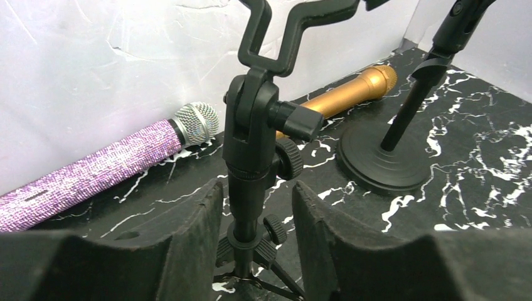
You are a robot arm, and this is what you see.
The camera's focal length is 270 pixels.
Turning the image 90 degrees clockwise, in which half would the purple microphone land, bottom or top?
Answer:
top
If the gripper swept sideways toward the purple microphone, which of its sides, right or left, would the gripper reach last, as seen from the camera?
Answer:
left
